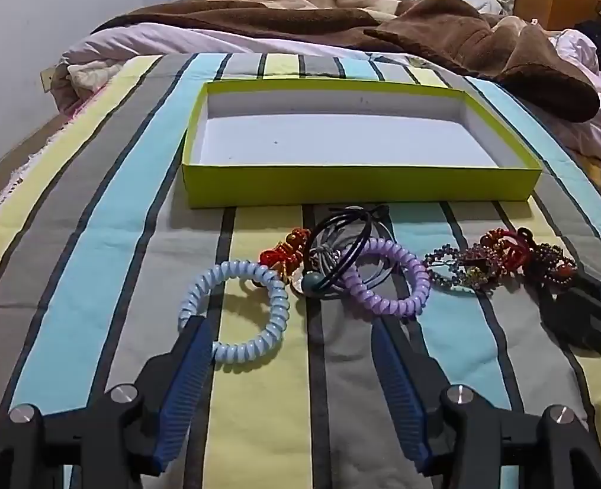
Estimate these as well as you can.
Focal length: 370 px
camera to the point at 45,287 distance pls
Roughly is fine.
7 in.
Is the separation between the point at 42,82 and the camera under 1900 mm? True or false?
True.
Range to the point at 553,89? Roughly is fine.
21 in.
